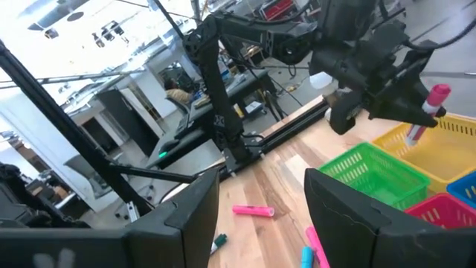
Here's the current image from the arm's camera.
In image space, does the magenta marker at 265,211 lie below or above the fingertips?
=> below
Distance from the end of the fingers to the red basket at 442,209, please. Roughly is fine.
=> about 30 cm
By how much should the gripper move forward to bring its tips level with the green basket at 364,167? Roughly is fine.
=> about 30 cm
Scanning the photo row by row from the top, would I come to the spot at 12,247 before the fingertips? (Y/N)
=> N
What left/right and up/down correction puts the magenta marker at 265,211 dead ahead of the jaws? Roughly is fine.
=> 4 cm to the right, 27 cm down
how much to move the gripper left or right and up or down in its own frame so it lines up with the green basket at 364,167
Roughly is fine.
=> 22 cm to the right, 16 cm down
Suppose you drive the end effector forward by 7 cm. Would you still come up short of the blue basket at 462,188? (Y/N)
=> Y
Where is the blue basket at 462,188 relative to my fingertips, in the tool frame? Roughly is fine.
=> 25 cm to the right, 10 cm down, 15 cm forward
